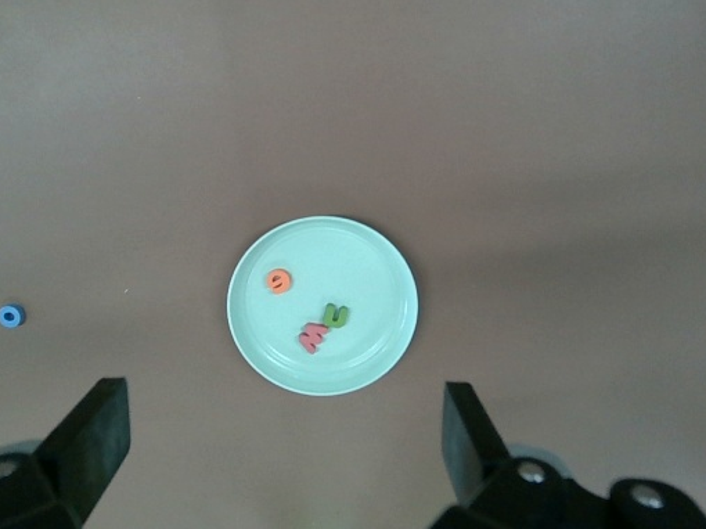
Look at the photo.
Input: Can the hand, opened 140 millimeters, get around the blue plate? (yes/no)
Output: no
Input: Camera distance of the blue plate?
Output: The blue plate sits 567 millimeters from the camera.
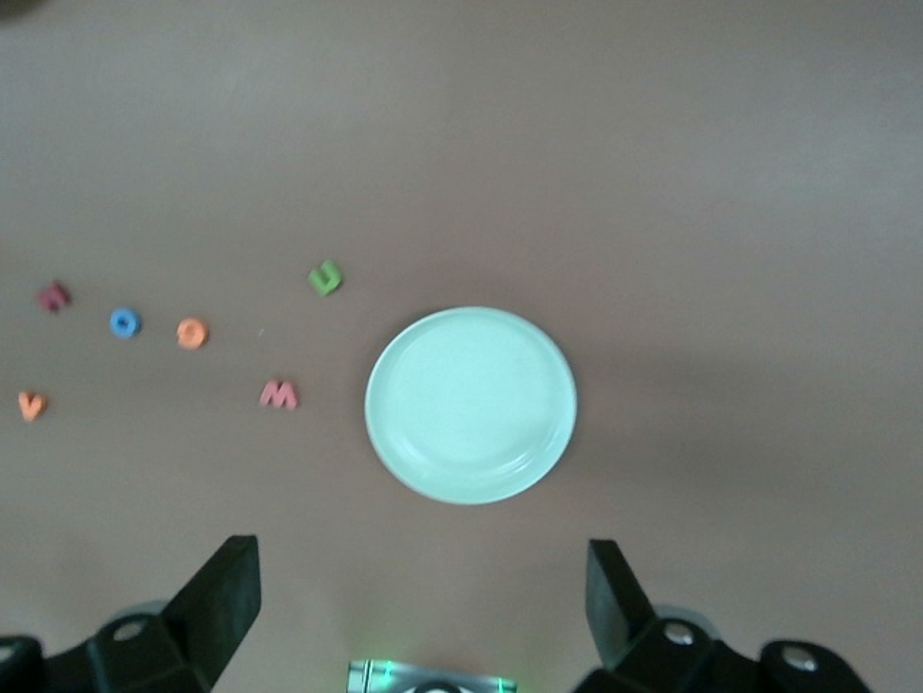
Input: Camera distance of the blue plate?
Output: The blue plate sits 545 millimeters from the camera.
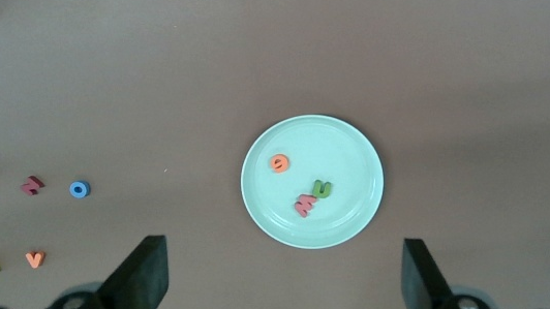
Input: Camera distance of the blue plate?
Output: The blue plate sits 567 millimeters from the camera.
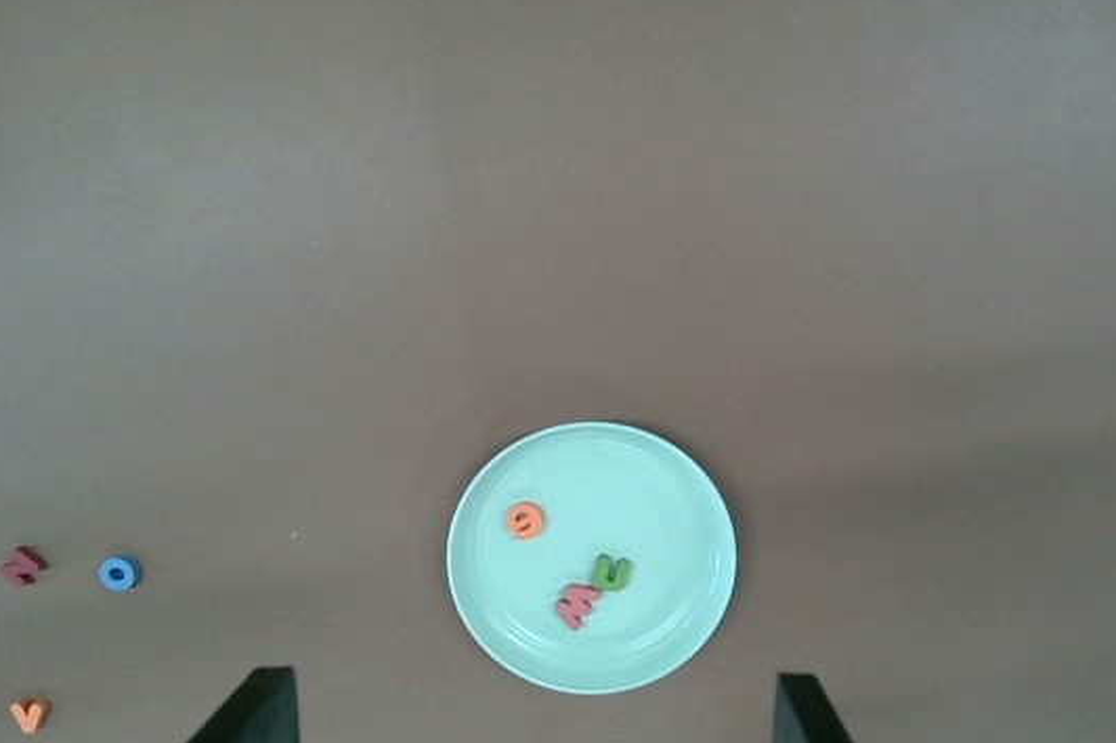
Input: Camera distance of the blue plate?
Output: The blue plate sits 567 millimeters from the camera.
